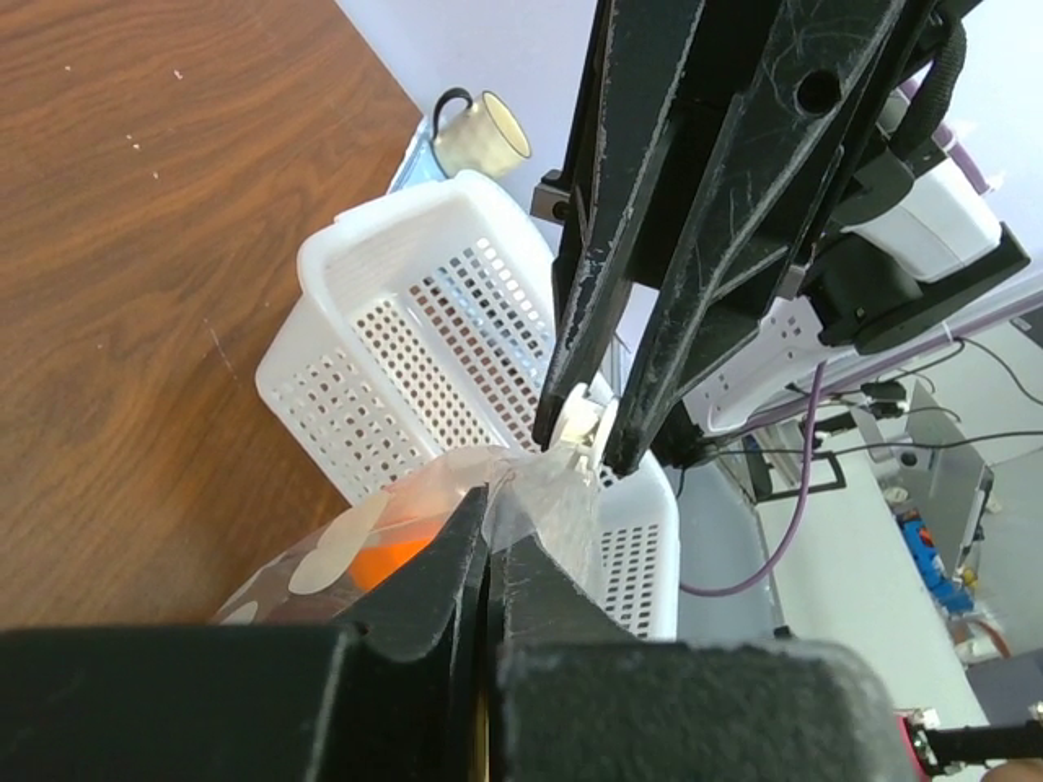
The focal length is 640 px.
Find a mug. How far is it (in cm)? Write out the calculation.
Location: (483, 139)
Opposite edges: (432, 131), (524, 135)
Apparent size = √((524 − 432)² + (135 − 131)²) = 92 px
True size ≈ 11.0 cm
Depth = focal length × true size / apparent size = 640 × 11.0 / 92 = 76.5 cm
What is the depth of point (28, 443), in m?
0.264
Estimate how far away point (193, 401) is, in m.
0.339
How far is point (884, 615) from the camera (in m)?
2.456
